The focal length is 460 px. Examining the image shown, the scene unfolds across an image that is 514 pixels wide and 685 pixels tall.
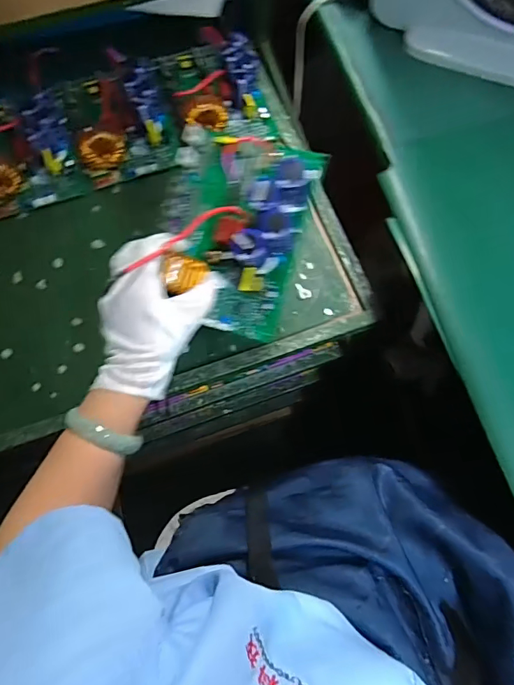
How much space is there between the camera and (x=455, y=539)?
443 millimetres

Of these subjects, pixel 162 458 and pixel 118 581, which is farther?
pixel 162 458

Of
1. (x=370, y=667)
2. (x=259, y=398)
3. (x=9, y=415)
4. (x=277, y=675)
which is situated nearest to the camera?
(x=277, y=675)

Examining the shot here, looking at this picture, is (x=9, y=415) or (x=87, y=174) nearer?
(x=9, y=415)

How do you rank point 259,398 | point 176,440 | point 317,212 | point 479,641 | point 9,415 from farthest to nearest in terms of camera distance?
1. point 176,440
2. point 259,398
3. point 317,212
4. point 9,415
5. point 479,641

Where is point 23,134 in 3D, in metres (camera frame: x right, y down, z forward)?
(-0.330, -0.295, 0.648)

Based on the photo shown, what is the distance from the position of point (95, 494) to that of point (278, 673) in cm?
20.5

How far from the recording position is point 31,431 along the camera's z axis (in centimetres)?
55.0

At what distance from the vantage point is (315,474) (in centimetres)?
55.7

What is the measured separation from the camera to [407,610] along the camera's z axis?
0.440m

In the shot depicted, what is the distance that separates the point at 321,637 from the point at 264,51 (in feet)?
2.629

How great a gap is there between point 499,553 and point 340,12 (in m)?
0.667

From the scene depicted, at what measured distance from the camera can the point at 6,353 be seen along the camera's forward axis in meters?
0.580

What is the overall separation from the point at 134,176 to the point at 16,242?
188 mm

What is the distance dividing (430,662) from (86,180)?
716 mm

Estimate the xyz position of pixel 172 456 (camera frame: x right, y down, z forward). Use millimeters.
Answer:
(-168, 226, 907)

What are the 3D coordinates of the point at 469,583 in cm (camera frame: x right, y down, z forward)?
(20.2, 22.9, 43.4)

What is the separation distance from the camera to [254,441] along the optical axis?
1.173 m

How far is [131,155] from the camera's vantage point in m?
0.668

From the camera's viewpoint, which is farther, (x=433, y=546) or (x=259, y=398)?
(x=259, y=398)

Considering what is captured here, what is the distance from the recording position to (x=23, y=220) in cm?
63.9

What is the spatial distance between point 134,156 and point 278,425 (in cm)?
73.1

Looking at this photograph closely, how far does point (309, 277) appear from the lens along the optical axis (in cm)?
63.1
